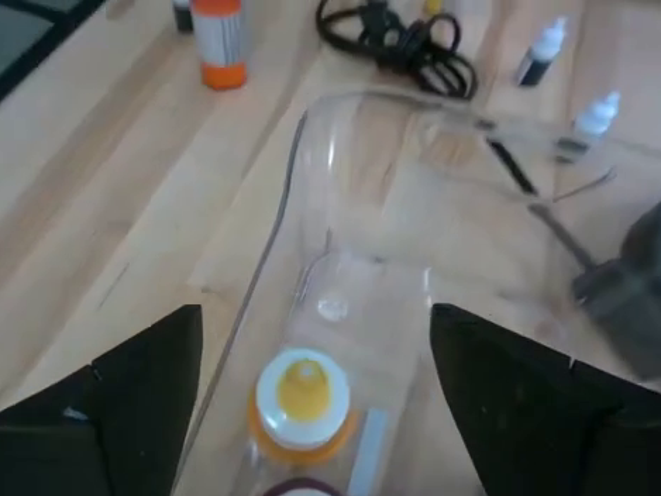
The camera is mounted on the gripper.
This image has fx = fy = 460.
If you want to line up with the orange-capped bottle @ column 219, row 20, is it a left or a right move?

Left.

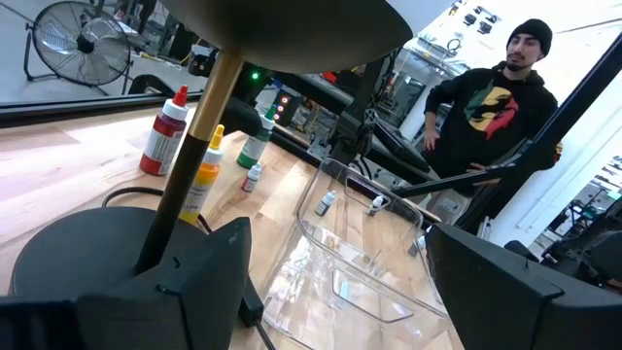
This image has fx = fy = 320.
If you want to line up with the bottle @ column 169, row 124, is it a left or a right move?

Left.

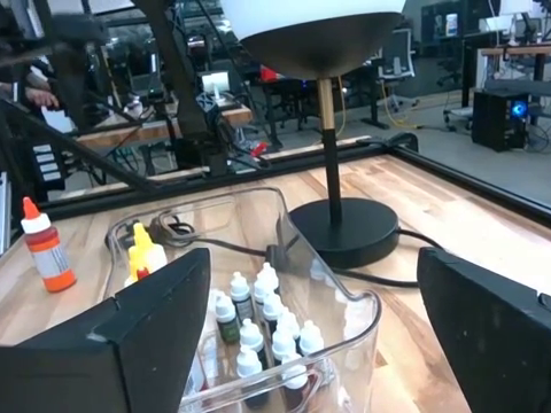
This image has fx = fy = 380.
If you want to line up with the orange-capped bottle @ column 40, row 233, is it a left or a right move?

Left.

